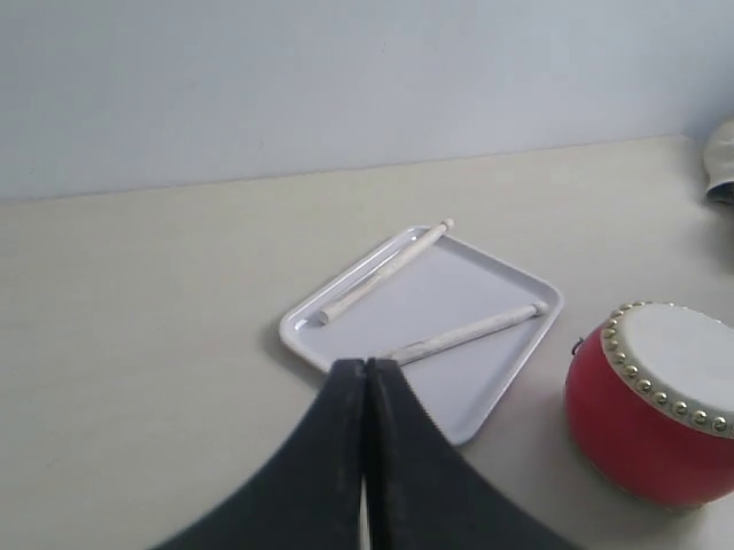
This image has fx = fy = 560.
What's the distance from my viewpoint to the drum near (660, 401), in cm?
Somewhere near 35.3 cm.
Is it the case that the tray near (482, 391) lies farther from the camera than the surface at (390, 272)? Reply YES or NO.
NO
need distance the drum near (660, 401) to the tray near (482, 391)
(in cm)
I'd say 15.7 cm.
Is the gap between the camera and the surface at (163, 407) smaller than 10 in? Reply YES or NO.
NO
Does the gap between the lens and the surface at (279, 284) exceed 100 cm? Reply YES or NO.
NO
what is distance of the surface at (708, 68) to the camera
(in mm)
Its depth is about 972 mm.
